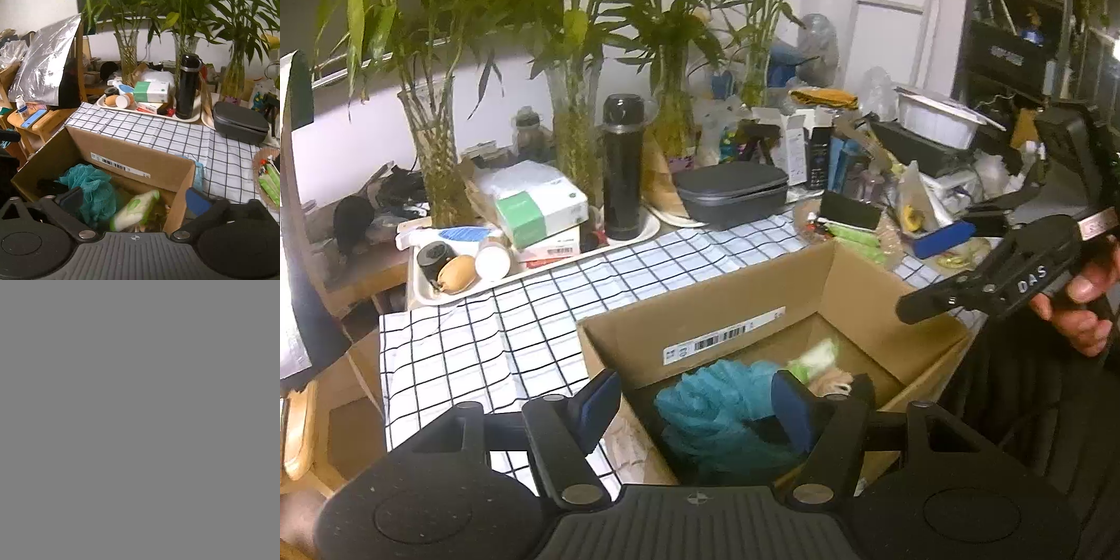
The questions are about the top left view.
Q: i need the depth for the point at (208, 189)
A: approx. 36.2 centimetres
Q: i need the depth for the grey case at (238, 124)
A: approx. 43.8 centimetres
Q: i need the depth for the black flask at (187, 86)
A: approx. 50.1 centimetres
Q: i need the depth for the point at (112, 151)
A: approx. 28.3 centimetres
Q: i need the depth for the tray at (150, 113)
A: approx. 58.8 centimetres
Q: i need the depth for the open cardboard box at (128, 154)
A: approx. 27.1 centimetres
